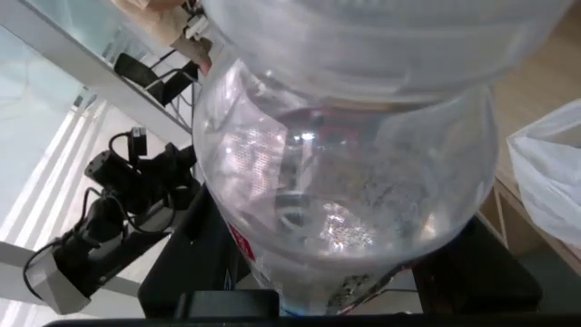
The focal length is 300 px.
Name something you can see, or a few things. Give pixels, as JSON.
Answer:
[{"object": "bottle", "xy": [345, 173]}]

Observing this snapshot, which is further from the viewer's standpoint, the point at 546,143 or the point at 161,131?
the point at 161,131

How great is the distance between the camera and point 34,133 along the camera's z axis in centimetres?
151.0

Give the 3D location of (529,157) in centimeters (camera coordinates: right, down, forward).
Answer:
(35.0, -0.8, 42.8)

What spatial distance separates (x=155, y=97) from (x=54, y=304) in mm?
1790

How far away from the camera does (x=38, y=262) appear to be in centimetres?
51.2

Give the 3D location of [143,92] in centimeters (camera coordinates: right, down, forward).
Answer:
(-100.7, -49.3, 204.9)

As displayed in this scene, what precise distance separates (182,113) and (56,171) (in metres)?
0.982

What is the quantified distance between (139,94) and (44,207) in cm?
90.3

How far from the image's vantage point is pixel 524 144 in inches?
17.35

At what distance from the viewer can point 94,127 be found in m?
1.809

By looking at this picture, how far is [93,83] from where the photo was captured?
1858mm

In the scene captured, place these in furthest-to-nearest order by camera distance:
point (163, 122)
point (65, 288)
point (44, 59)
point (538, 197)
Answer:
point (163, 122) → point (44, 59) → point (65, 288) → point (538, 197)

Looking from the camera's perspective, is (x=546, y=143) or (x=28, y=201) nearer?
(x=546, y=143)

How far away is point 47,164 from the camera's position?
149.2 cm

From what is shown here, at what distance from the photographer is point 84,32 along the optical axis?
192.1 cm

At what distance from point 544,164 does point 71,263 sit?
76.8cm

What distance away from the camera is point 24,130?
4.849 ft
